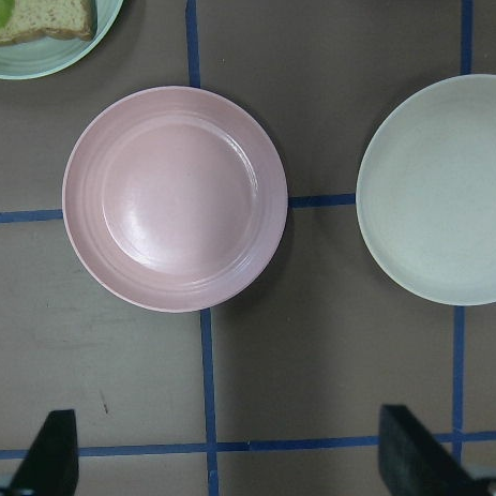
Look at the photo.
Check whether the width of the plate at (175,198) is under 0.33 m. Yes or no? Yes.
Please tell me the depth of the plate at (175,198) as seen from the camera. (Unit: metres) About 0.467 m.
